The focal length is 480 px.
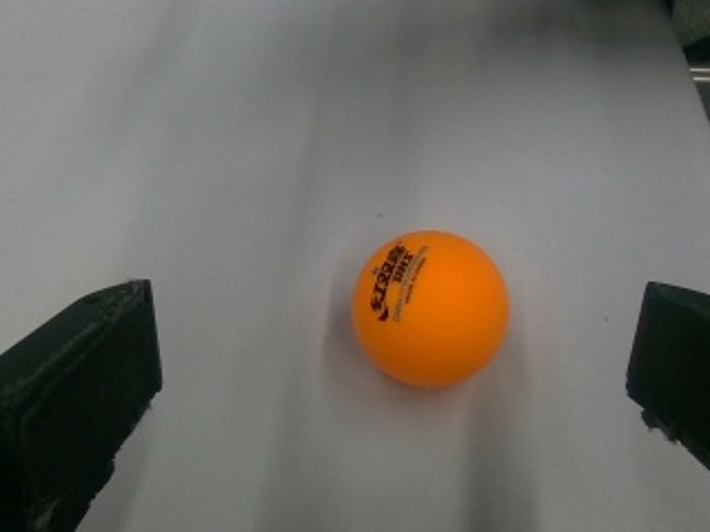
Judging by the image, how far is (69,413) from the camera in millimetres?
57

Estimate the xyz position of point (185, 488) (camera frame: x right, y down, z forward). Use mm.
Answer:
(-46, 60, 128)

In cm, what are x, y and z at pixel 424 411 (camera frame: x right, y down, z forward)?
(2.0, 4.1, 13.6)

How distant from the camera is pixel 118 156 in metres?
0.19

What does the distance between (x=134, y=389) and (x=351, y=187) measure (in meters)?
0.12

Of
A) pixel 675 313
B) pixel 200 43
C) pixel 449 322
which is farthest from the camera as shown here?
pixel 200 43

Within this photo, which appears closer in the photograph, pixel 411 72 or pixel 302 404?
pixel 302 404

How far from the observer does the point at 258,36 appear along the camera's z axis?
218 mm

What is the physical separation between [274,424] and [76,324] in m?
0.08

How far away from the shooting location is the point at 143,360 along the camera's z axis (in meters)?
0.07

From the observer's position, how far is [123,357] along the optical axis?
6.9 cm

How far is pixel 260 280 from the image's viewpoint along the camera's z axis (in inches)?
6.21

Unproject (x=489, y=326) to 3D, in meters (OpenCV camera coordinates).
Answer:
(0.032, 0.015, 0.115)

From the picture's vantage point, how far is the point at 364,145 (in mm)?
184

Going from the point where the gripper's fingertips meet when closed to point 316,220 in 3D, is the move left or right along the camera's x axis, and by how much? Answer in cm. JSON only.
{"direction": "left", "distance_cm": 2.2}

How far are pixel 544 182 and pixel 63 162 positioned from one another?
183mm

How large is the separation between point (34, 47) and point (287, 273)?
0.17 m

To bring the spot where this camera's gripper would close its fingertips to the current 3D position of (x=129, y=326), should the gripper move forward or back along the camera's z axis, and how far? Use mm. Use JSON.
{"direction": "back", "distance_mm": 42}

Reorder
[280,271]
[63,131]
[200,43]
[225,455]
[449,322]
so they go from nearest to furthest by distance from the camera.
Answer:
[449,322] < [225,455] < [280,271] < [63,131] < [200,43]

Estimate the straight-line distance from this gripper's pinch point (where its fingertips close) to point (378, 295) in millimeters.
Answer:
3

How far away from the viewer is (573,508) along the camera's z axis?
122 millimetres

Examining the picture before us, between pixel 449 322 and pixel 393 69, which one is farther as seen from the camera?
pixel 393 69

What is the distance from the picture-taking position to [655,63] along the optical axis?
0.653 feet

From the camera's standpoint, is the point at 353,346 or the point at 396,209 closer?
the point at 353,346

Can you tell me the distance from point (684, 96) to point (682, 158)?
0.03 meters

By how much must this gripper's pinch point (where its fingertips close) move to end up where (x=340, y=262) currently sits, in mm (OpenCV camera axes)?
(-13, -9, 46)

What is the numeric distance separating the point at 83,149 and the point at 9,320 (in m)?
0.07
